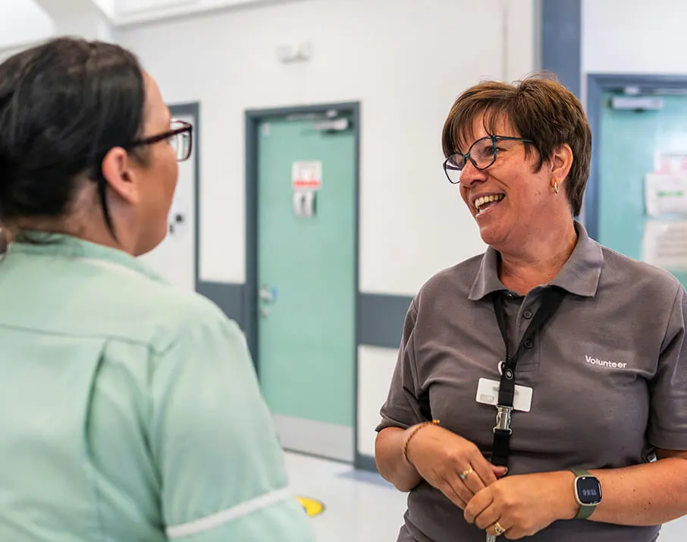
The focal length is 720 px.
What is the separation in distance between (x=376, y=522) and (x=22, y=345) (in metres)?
3.15

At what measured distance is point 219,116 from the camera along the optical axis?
5.11m

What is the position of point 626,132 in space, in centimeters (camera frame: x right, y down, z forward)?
(157, -77, 400)

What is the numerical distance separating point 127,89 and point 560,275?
0.92 meters

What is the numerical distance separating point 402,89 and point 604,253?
2938mm

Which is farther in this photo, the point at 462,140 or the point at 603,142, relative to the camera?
the point at 603,142

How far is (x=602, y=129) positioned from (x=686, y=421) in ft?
9.78

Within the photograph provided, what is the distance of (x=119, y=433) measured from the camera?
749mm

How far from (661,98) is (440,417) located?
3224mm

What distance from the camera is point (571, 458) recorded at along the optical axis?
1331 millimetres

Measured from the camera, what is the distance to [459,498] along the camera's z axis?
1.34 meters

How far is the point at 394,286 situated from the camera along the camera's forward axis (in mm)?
4324

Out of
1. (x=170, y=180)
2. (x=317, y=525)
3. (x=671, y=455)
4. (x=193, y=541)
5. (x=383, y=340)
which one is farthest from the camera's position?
(x=383, y=340)

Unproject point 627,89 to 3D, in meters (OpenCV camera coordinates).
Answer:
(1.55, -0.99, 3.94)

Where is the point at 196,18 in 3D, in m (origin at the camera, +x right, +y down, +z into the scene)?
(-1.06, -1.81, 5.18)

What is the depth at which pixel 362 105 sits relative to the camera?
4.39m

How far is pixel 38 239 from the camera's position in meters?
0.84

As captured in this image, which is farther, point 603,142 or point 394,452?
point 603,142

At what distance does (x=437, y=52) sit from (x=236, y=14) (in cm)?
162

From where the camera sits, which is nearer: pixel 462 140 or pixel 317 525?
pixel 462 140

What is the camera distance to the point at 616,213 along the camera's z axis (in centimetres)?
403

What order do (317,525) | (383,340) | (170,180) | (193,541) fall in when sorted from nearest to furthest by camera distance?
(193,541)
(170,180)
(317,525)
(383,340)

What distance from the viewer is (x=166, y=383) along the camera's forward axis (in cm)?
74
